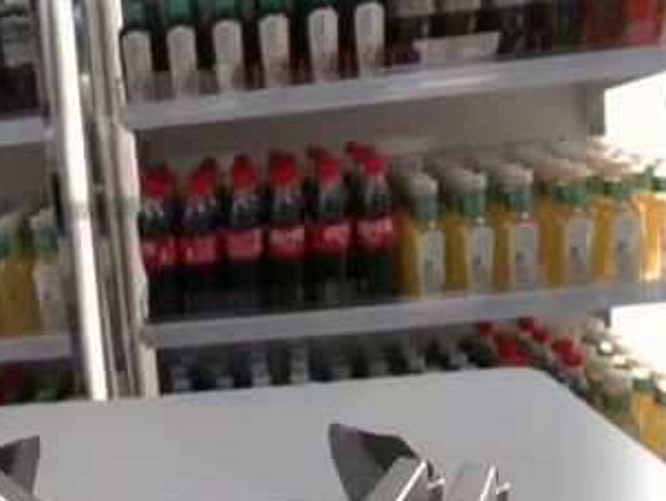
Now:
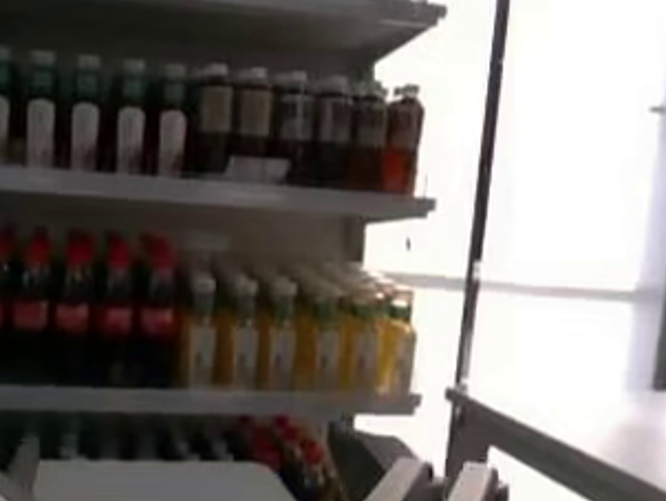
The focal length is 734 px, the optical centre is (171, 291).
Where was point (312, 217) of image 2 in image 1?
[538, 92]
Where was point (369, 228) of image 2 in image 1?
[609, 94]
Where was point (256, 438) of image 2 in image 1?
[500, 343]
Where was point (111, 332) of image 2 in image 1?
[329, 251]
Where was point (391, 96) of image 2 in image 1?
out of view
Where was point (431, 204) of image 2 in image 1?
out of view
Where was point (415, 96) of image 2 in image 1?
out of view
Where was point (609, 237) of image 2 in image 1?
out of view
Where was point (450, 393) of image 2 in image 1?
out of view
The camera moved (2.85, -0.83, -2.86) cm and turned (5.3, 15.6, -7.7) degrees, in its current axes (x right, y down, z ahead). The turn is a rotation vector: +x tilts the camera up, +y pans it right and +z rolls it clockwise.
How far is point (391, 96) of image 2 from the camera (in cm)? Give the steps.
Same point in image 1: out of view, so can't triangulate
Estimated depth ≈ 130.0 cm
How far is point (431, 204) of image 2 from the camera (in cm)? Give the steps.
Same point in image 1: out of view, so can't triangulate
Estimated depth ≈ 130.8 cm
